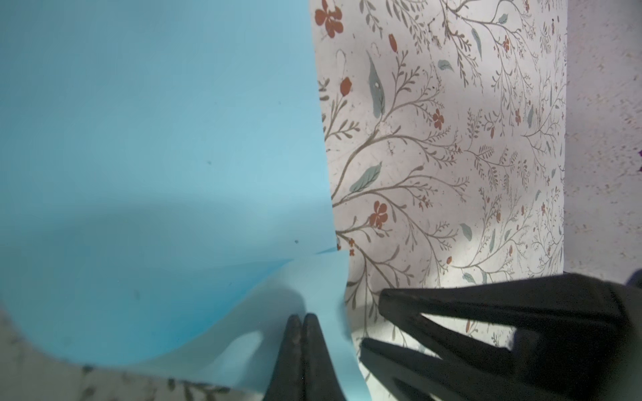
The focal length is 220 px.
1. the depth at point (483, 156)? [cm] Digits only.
20.6
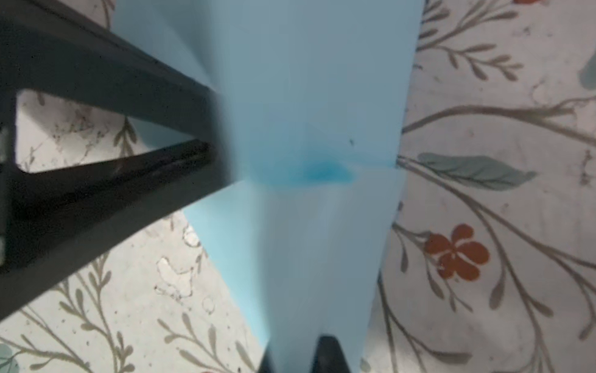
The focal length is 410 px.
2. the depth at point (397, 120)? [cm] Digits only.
11.2
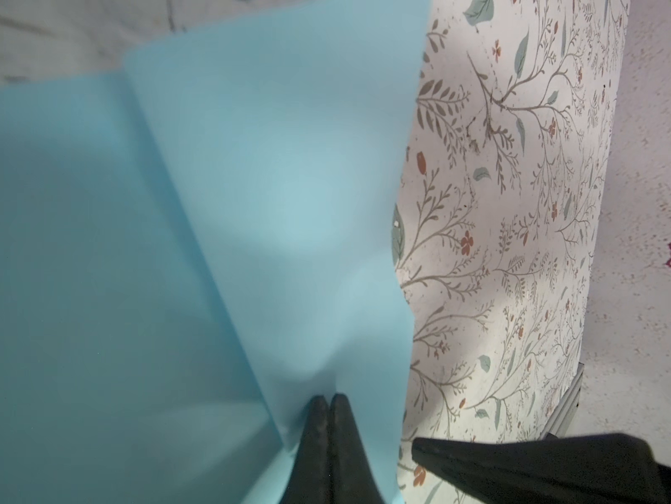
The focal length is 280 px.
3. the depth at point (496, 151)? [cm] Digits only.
17.6
